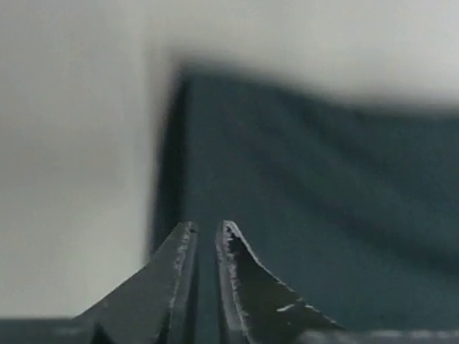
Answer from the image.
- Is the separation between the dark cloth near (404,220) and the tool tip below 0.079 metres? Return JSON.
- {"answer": false}
